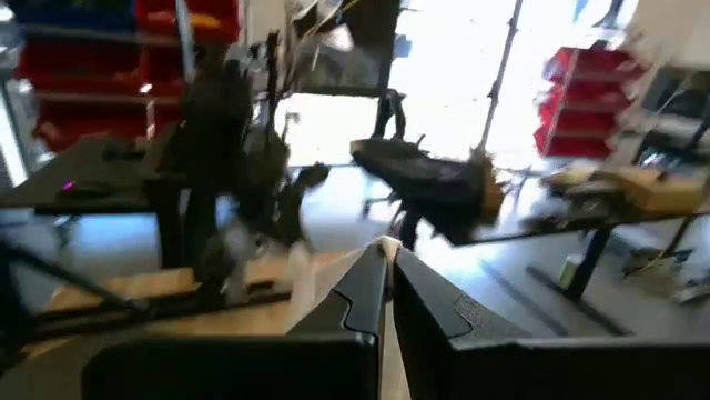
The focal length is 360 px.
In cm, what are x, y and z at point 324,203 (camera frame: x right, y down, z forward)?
(-28.6, 1.8, 331.3)

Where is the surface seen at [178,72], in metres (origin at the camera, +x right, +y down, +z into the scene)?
(-1.146, -0.832, 2.307)

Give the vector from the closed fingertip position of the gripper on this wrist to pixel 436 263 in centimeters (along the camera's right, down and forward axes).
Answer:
(56.5, 42.2, 245.3)

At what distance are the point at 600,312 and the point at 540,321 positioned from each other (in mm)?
456

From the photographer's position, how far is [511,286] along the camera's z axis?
2396 millimetres

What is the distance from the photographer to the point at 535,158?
2.78 m

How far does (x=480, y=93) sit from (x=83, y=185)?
10.368 feet

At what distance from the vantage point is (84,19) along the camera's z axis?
76.61 inches

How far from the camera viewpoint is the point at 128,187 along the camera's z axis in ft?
3.58

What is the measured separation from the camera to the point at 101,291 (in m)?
0.74

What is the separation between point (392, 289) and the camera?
0.09 meters

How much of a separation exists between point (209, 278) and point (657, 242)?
3439 mm

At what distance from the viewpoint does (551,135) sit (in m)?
2.61

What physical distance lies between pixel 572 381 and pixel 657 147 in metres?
3.10

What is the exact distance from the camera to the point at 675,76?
2.32 m

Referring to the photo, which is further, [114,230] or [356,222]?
[356,222]

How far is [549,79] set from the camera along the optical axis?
2.61 meters

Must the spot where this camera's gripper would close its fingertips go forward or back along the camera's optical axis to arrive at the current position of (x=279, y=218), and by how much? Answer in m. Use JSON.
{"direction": "forward", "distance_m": 0.323}

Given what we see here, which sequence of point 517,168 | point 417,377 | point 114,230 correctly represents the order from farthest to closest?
point 114,230
point 517,168
point 417,377

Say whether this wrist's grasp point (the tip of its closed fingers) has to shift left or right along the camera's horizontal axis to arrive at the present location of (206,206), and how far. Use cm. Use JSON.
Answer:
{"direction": "left", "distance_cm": 32.0}

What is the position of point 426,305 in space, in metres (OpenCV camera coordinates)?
(0.014, 0.020, 0.069)

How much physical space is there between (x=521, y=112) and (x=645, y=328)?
1.76 m

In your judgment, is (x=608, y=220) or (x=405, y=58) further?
(x=405, y=58)

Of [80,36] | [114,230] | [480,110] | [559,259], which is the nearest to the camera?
[80,36]

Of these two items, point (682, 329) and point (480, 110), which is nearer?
point (682, 329)

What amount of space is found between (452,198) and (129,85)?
2031mm

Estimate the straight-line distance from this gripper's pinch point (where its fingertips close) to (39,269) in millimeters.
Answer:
840
